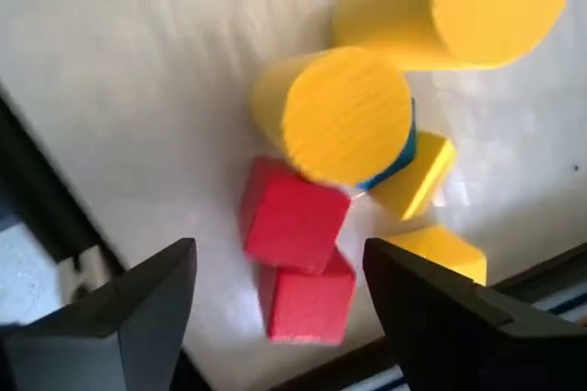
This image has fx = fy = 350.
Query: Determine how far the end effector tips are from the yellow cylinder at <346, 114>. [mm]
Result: 48 millimeters
